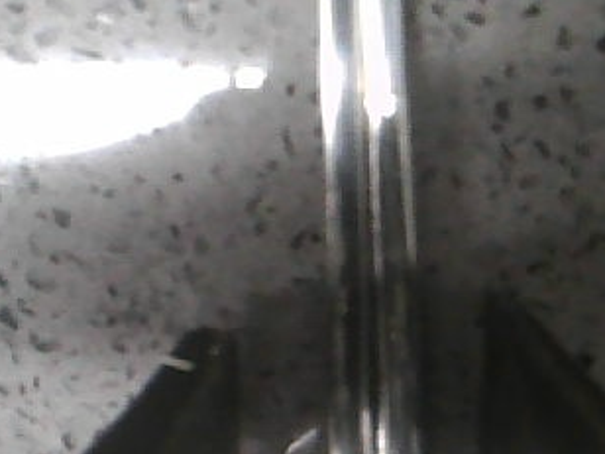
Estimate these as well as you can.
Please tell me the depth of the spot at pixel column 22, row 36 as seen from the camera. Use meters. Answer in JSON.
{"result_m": 0.115}
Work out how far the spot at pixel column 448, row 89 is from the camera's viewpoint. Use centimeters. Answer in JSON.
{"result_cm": 11.3}
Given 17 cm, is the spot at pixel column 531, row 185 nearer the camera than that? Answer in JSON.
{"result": true}
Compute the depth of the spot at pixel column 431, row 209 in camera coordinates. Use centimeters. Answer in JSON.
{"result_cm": 11.9}
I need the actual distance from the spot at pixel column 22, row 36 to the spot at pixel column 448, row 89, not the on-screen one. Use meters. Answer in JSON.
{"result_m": 0.051}
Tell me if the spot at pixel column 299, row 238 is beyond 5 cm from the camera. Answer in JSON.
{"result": true}
